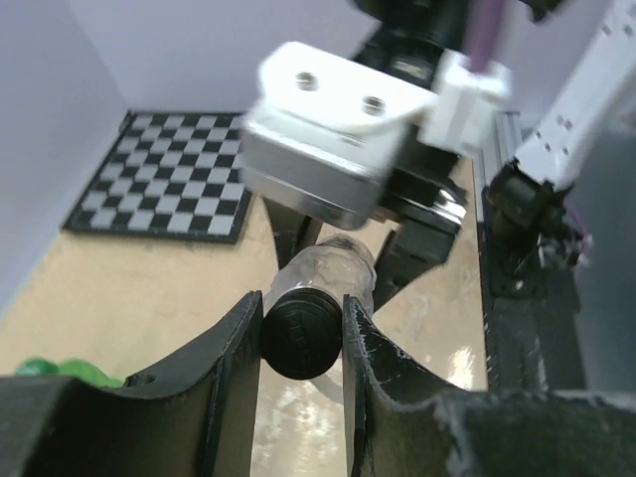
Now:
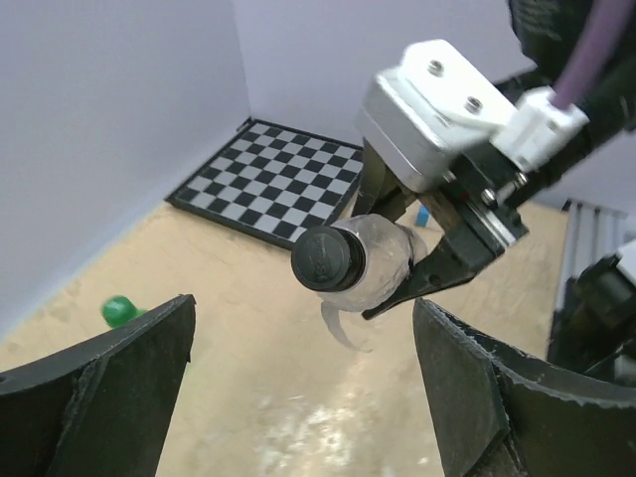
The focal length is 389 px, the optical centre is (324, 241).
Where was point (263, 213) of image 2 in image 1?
[173, 211]
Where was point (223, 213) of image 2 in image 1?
[130, 224]
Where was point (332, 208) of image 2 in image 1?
[242, 185]
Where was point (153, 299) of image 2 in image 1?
[83, 340]
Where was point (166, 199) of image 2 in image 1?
[62, 227]
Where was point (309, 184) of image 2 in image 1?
[212, 167]
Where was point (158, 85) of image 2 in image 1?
[0, 105]
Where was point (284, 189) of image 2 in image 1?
[188, 180]
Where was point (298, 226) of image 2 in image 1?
[213, 215]
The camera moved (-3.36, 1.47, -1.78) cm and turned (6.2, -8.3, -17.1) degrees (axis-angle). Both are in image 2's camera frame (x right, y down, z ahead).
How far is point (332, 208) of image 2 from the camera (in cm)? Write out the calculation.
Same point in image 1: (242, 185)
Lens distortion: small
With the camera's turn undone = (242, 185) rotated by (-6.2, 8.3, 17.1) degrees = (313, 215)
Parallax in x = 313 - 332 = -19 px
Pixels from centre = 313 - 324 = -11 px
Depth = (focal length * move right - pixels from centre * move ahead) / parallax = (389 * (-3.36) - (-11) * (-1.78)) / (-19) = (-1307.04 - 19.58) / (-19) = -1326.62 / (-19) = 69.8 cm
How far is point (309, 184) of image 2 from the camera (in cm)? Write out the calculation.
Same point in image 1: (212, 167)
Lens distortion: small
With the camera's turn undone = (212, 167) rotated by (-6.2, 8.3, 17.1) degrees = (291, 191)
Parallax in x = 291 - 309 = -18 px
Pixels from centre = 291 - 324 = -33 px
Depth = (focal length * move right - pixels from centre * move ahead) / parallax = (389 * (-3.36) - (-33) * (-1.78)) / (-18) = (-1307.04 - 58.74) / (-18) = -1365.78 / (-18) = 75.9 cm
